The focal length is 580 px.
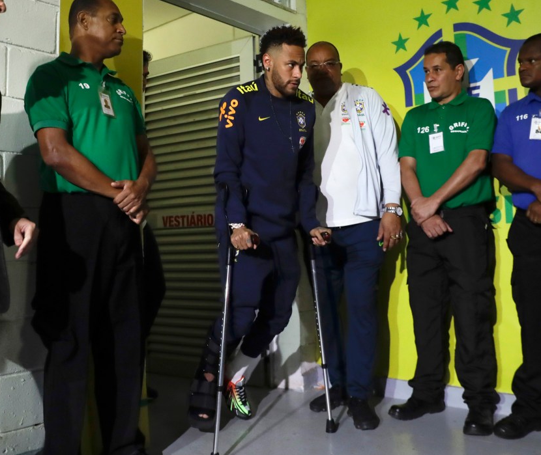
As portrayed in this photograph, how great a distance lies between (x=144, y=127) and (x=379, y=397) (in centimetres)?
213

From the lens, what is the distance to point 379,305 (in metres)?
3.57

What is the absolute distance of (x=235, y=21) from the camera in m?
3.76

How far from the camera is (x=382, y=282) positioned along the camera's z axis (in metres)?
3.56

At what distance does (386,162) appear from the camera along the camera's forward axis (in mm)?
3190

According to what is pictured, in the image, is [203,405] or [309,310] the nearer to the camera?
[203,405]

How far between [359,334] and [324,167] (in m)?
0.94

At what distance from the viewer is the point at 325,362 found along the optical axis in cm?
271

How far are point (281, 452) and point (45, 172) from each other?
5.07 feet

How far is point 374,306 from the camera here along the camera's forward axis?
3096 millimetres

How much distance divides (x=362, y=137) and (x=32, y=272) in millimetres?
1847

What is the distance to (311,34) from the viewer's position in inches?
154

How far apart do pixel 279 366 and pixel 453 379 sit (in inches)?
43.1

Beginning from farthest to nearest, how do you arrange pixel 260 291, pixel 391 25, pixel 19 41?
1. pixel 391 25
2. pixel 260 291
3. pixel 19 41

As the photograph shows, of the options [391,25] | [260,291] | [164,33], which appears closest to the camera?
[260,291]

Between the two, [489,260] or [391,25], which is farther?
[391,25]

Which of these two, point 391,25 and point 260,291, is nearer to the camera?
point 260,291

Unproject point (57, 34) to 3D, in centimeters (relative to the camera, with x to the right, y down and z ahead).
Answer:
(-89, -80, 236)

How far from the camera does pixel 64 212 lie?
2.09 m

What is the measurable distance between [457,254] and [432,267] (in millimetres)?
171

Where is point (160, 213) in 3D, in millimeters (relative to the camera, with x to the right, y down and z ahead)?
(-848, -111, 4425)

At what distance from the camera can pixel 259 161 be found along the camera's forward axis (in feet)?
9.00

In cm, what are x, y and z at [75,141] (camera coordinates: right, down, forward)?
(-72, -32, 211)
